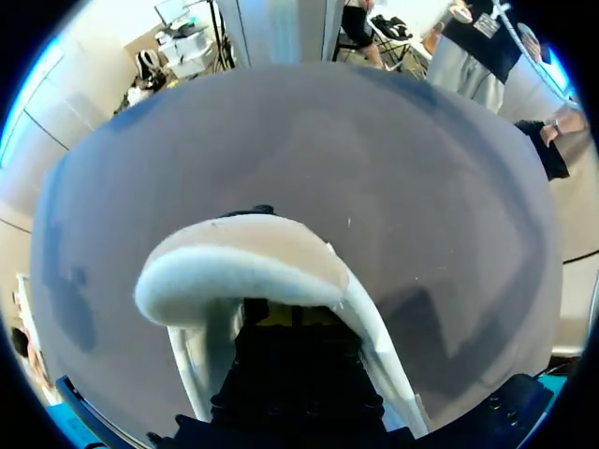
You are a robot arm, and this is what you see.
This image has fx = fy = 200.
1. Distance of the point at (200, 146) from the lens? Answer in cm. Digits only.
17.3
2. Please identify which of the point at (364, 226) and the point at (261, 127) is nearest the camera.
point at (364, 226)
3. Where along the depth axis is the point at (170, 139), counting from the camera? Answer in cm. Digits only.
17.8
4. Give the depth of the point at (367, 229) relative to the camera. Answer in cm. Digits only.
15.2
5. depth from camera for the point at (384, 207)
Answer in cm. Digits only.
15.6
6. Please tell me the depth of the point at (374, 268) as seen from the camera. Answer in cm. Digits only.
14.4
